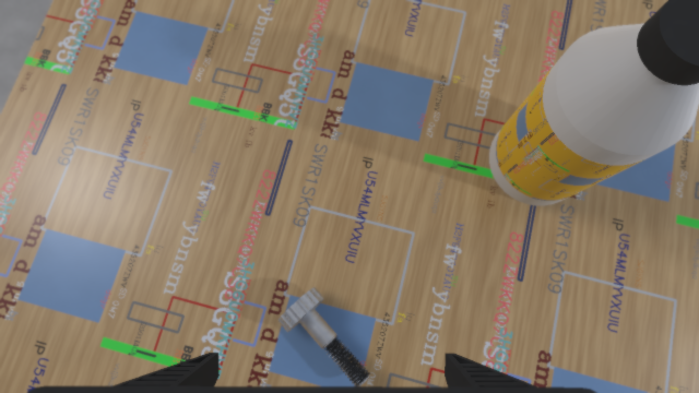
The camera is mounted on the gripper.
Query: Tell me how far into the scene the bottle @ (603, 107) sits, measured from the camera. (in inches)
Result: 7.3
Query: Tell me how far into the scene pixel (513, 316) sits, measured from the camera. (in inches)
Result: 11.0
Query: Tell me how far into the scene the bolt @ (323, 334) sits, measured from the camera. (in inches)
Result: 10.3
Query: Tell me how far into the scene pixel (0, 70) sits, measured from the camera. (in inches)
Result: 49.2
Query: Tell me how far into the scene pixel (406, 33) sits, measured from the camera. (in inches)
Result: 12.8
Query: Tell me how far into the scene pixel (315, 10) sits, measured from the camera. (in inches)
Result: 13.0
